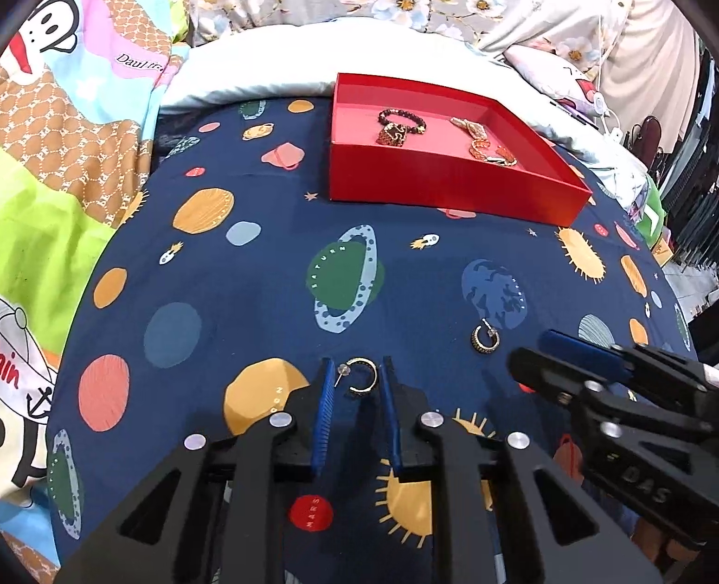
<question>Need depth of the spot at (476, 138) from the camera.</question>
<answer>About 31.3 cm from the camera.</answer>
